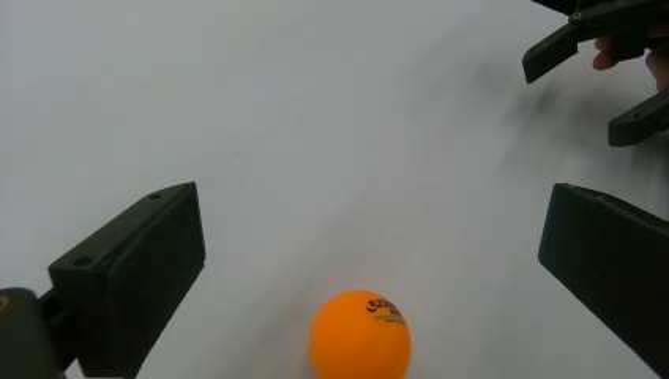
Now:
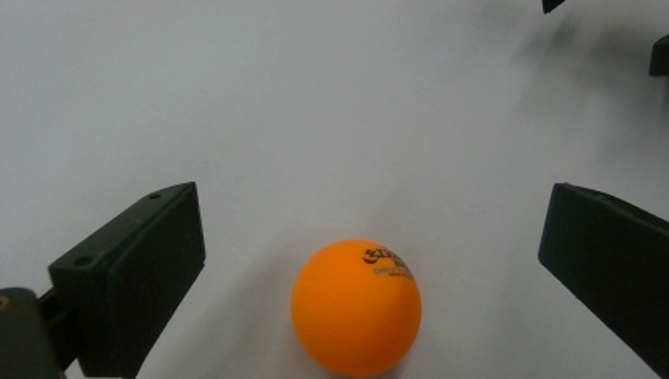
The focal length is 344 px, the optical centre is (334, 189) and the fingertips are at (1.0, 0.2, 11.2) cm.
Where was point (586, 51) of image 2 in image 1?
[564, 117]
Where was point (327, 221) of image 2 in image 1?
[336, 269]
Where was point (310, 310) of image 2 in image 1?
[322, 347]
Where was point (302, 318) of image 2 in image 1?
[316, 353]
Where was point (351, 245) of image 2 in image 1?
[356, 295]
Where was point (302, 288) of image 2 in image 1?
[316, 328]
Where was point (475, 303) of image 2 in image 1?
[459, 344]
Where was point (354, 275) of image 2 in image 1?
[358, 320]
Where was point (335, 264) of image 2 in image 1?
[344, 311]
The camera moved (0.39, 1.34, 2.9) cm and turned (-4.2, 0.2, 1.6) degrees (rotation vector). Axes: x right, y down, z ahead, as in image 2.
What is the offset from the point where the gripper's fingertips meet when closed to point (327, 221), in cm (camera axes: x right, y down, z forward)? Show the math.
Match in image 1: (336, 269)
Lens distortion: small
With the camera's turn undone = (336, 269) rotated by (4.2, -0.2, -1.6) degrees = (337, 243)
Shift in y = 243 − 221 = 22 px
Pixels from centre = 243 − 189 = 54 px
Depth = (focal length × move down − pixels from centre × move ahead) / shift = (344 × 1.34 − 54 × 2.9) / 22 = (460.96 − 156.6) / 22 = 304.36 / 22 = 13.8 cm
Right of the camera = (x − centre x) × depth / focal length = (327 − 334) × 13.8 / 344 = -0.3 cm
Down from the camera = (y − centre y) × depth / focal length = (221 − 189) × 13.8 / 344 = 1.3 cm
Offset = (right, down, depth) − fingertips = (-0.3, 1.3, 13.8) − (1.0, 0.2, 11.2) = (-1.3, 1.1, 2.6) cm
Is that point where the fingertips would close? no
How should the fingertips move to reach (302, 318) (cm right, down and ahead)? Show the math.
Match in image 1: (316, 353)
Lens distortion: small
With the camera's turn undone = (316, 353) rotated by (4.2, -0.2, -1.6) degrees = (319, 324)
Shift in x = 319 − 302 = 17 px
Pixels from centre = 319 − 334 = -15 px
Depth = (focal length × move right − pixels from centre × move ahead) / shift = (344 × 0.39 − (-15) × 2.9) / 17 = (134.16 − (-43.5)) / 17 = 177.66 / 17 = 10.5 cm
Right of the camera = (x − centre x) × depth / focal length = (302 − 334) × 10.5 / 344 = -1.0 cm
Down from the camera = (y − centre y) × depth / focal length = (318 − 189) × 10.5 / 344 = 3.9 cm
Offset = (right, down, depth) − fingertips = (-1.0, 3.9, 10.5) − (1.0, 0.2, 11.2) = (-2.0, 3.7, -0.7) cm
Is that point where the fingertips would close? no
